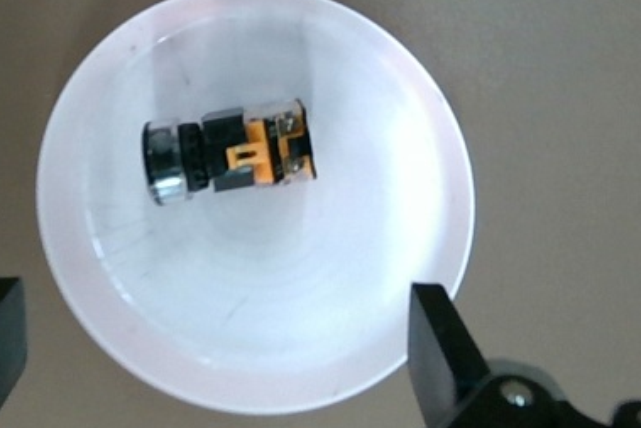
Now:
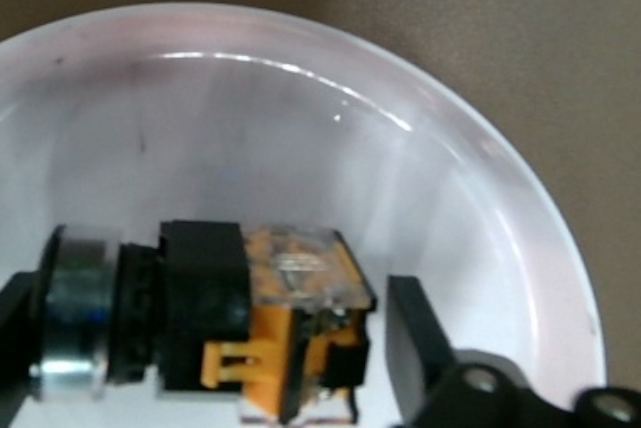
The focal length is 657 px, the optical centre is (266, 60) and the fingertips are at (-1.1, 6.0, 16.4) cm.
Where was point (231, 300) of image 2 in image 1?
[234, 126]
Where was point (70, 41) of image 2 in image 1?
[135, 33]
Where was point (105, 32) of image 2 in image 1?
[151, 23]
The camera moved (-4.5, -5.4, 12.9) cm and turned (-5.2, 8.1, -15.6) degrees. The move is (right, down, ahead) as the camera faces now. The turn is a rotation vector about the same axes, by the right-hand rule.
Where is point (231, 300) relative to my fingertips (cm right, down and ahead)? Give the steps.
Same point in image 1: (234, 126)
Lens distortion: small
Corrected for the turn = (234, 126) rotated by (5.2, -8.1, 15.6) degrees = (132, 44)
Parallax in y = 44 - 300 = -256 px
Pixels from centre = 44 - 60 = -16 px
Depth = (focal length * move down - pixels from centre * move ahead) / parallax = (657 * (-5.4) - (-16) * 12.9) / (-256) = (-3547.8 - (-206.4)) / (-256) = -3341.4 / (-256) = 13.1 cm
Right of the camera = (x - centre x) * depth / focal length = (231 - 266) * 13.1 / 657 = -0.7 cm
Down from the camera = (y - centre y) * depth / focal length = (300 - 60) * 13.1 / 657 = 4.8 cm
From the fingertips = (right, down, depth) - fingertips = (-0.7, 4.8, 13.1) - (-1.1, 6.0, 16.4) = (0.4, -1.2, -3.3) cm
Is that point where the fingertips would close? maybe
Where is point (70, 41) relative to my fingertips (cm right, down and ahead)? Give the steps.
Same point in image 1: (135, 33)
Lens distortion: small
Corrected for the turn = (135, 33) rotated by (5.2, -8.1, 15.6) degrees = (55, -78)
Parallax in y = -78 - 41 = -119 px
Pixels from centre = -78 - 60 = -138 px
Depth = (focal length * move down - pixels from centre * move ahead) / parallax = (657 * (-5.4) - (-138) * 12.9) / (-119) = (-3547.8 - (-1780.2)) / (-119) = -1767.6 / (-119) = 14.9 cm
Right of the camera = (x - centre x) * depth / focal length = (70 - 266) * 14.9 / 657 = -4.4 cm
Down from the camera = (y - centre y) * depth / focal length = (41 - 60) * 14.9 / 657 = -0.4 cm
From the fingertips = (right, down, depth) - fingertips = (-4.4, -0.4, 14.9) - (-1.1, 6.0, 16.4) = (-3.3, -6.4, -1.5) cm
Is that point where the fingertips would close? no
